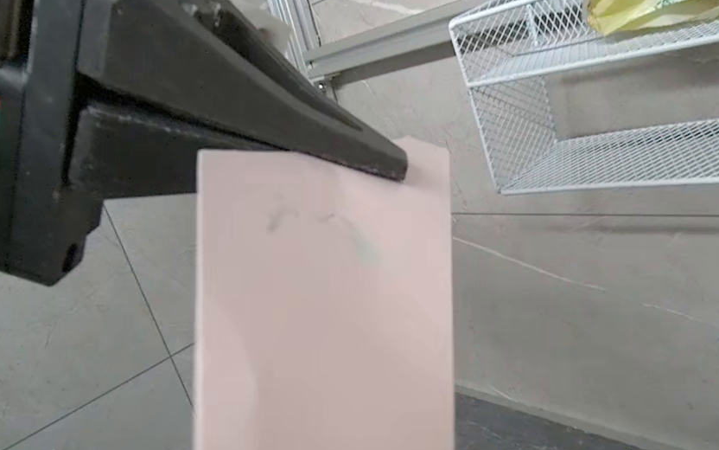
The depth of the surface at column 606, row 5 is 355 millimeters.
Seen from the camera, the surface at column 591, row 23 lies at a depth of 366 millimeters.
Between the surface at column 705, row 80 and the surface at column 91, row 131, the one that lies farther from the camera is the surface at column 705, row 80.
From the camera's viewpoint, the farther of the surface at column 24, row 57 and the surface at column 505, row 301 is the surface at column 505, row 301.
